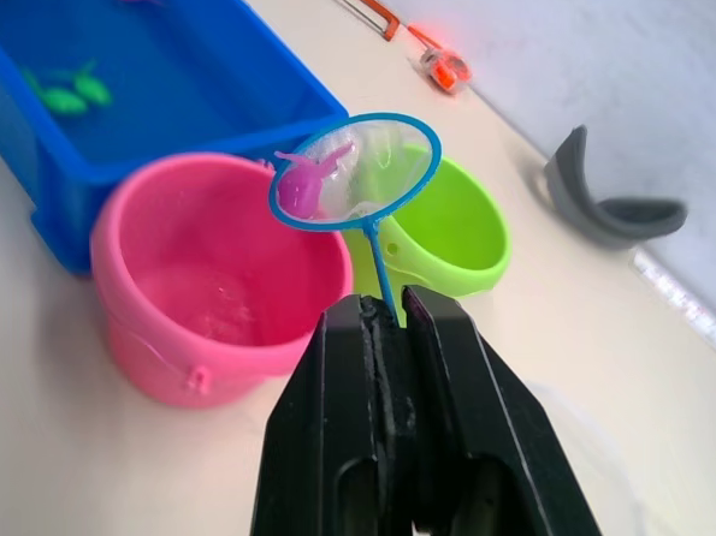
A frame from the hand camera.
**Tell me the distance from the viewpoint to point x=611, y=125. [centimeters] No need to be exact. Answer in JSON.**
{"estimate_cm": 63}

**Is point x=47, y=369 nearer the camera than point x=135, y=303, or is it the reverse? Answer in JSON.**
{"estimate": "point x=135, y=303"}

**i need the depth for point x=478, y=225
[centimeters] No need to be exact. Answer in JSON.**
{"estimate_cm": 34}

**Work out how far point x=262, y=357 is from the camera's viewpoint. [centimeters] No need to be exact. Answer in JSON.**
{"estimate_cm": 18}

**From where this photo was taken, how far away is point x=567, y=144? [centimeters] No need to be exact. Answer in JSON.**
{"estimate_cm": 59}

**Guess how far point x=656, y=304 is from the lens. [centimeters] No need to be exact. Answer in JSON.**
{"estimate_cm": 59}

